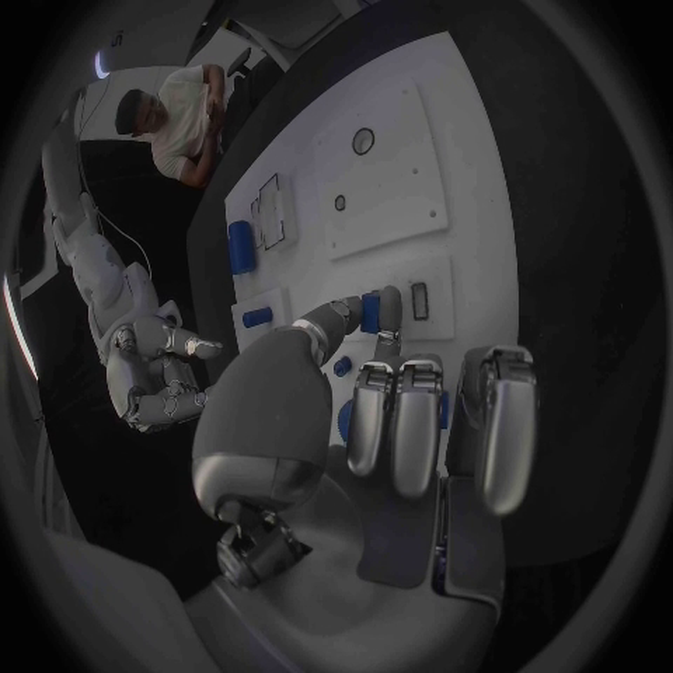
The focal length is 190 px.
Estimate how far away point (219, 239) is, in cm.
31.7
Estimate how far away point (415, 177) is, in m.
0.116
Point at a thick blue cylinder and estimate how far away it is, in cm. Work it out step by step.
Pixel: (241, 241)
Edges: (239, 220), (244, 272)
Size in the image = √((244 - 239)² + (272 - 220)²) = 52 px
Actual size ≈ 5.8 cm
Depth = focal length · actual size / size in the image = 190 · 5.8 / 52 = 21.2 cm
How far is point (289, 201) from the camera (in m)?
0.187
